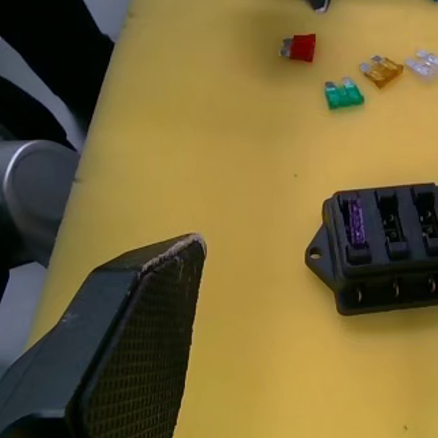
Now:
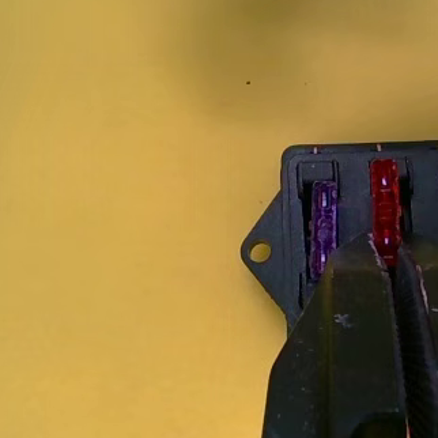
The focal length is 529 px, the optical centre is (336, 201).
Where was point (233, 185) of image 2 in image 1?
[293, 228]
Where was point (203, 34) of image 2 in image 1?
[267, 152]
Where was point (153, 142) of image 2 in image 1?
[245, 209]
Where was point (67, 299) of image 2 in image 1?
[204, 296]
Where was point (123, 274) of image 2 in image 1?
[235, 280]
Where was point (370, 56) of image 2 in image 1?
[361, 157]
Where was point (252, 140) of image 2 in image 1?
[301, 204]
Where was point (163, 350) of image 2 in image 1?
[263, 319]
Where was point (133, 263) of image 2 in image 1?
[241, 273]
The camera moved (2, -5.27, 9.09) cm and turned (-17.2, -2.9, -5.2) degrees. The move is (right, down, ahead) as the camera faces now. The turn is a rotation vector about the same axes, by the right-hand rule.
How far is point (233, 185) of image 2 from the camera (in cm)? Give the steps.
In image 1: (293, 228)
Lens distortion: small
With the camera's turn undone = (293, 228) rotated by (17.2, 2.9, 5.2) degrees = (324, 64)
Shift in y = 64 - 185 = -121 px
Pixels from centre = 64 - 201 = -137 px
Depth = (focal length * move down - pixels from centre * move ahead) / shift = (529 * (-5.27) - (-137) * 9.09) / (-121) = (-2787.83 - (-1245.33)) / (-121) = -1542.5 / (-121) = 12.7 cm
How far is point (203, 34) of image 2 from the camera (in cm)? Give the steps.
In image 1: (267, 152)
Lens distortion: small
With the camera's turn undone = (267, 152) rotated by (17.2, 2.9, 5.2) degrees = (303, -23)
Shift in x = 303 - 203 = 100 px
Pixels from centre = 303 - 336 = -33 px
Depth = (focal length * move right - pixels from centre * move ahead) / shift = (529 * 2 - (-33) * 9.09) / 100 = (1058 - (-299.97)) / 100 = 1357.97 / 100 = 13.6 cm
